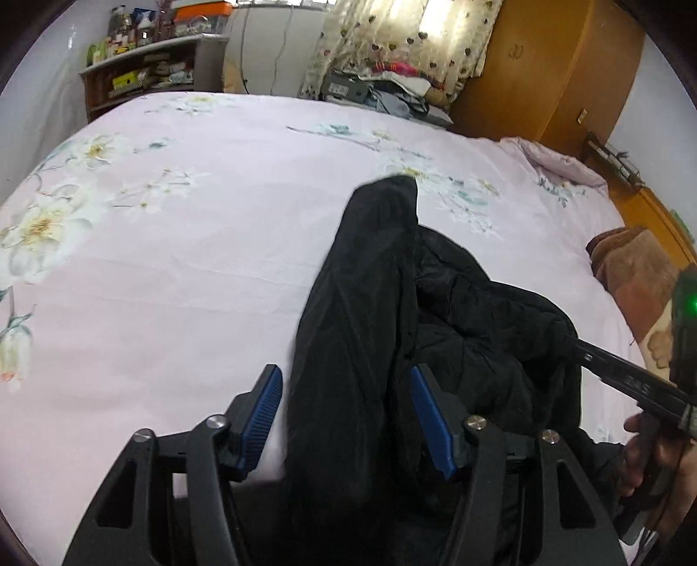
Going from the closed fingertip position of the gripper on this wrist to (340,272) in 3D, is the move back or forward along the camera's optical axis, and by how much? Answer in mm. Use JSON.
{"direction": "forward", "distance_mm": 33}

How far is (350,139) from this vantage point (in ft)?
1.494

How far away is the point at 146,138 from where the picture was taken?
12.29 inches

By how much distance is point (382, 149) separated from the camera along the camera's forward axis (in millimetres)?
467

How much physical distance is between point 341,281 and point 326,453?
98 millimetres

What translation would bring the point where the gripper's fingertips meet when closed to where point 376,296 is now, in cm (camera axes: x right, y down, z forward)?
(2.0, -3.6, 3.0)

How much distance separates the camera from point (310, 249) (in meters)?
0.254

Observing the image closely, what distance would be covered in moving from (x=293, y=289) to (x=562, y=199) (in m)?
0.991

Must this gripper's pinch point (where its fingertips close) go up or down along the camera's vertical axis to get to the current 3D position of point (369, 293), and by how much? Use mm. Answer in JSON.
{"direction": "up", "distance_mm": 38}

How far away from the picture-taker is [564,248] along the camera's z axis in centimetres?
45.8

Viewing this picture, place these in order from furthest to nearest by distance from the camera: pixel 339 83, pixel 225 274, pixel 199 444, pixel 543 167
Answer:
pixel 339 83 → pixel 543 167 → pixel 225 274 → pixel 199 444

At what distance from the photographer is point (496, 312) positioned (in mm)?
211

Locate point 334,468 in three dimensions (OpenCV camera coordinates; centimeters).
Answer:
(-0.4, 8.6, 11.7)

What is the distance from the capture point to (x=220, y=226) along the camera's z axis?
9.48 inches

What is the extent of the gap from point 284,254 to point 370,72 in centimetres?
136.7

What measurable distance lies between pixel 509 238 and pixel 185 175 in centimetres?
50.3

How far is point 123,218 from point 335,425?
0.956 feet

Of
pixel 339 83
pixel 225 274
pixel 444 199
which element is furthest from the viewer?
pixel 339 83

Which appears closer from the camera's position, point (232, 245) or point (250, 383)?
point (250, 383)

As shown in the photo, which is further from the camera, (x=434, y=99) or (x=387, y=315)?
(x=434, y=99)

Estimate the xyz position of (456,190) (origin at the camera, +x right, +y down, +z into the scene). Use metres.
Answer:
(0.211, -0.201, 0.440)

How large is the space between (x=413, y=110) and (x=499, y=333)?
50.35 inches

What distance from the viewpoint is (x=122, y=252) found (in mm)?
189

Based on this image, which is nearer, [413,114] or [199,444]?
[199,444]

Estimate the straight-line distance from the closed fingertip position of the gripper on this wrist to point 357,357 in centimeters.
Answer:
1.6

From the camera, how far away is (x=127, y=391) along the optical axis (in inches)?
5.30

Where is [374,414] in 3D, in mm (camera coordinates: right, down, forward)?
(17, 62, 135)
